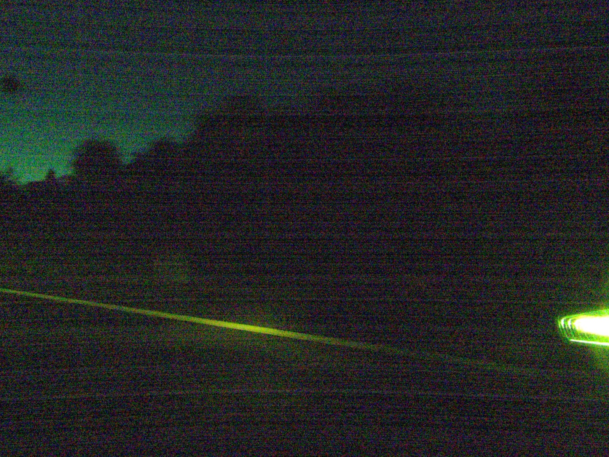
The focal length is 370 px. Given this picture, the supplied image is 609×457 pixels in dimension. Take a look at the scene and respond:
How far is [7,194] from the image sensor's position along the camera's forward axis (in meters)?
37.5

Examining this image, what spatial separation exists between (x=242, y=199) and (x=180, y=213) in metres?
4.43

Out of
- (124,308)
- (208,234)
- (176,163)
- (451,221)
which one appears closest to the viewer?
(124,308)

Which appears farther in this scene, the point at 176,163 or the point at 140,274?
the point at 176,163

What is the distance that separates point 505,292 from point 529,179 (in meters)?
6.15

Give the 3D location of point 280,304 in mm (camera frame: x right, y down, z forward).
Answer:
(-543, 1650, 8341)

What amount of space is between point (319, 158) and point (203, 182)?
31.4 ft

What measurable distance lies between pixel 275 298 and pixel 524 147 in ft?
39.5

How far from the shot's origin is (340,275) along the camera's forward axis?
1247 cm

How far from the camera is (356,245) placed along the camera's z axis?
14.3 meters

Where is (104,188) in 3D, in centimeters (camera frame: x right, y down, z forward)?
(-1647, -318, 3031)

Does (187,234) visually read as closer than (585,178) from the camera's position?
No

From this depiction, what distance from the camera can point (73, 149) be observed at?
1215 inches

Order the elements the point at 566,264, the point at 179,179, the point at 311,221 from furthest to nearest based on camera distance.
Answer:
the point at 179,179, the point at 311,221, the point at 566,264

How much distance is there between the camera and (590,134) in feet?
48.5

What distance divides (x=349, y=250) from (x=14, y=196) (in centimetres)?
4249

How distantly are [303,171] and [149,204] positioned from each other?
15.2 metres

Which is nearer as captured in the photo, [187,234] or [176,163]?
[187,234]

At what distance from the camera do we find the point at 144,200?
27.7 metres

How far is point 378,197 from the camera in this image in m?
18.3

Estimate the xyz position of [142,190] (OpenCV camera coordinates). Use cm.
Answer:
(-1205, -268, 2744)

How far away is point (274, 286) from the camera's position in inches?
467

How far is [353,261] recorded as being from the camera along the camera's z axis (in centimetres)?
1339
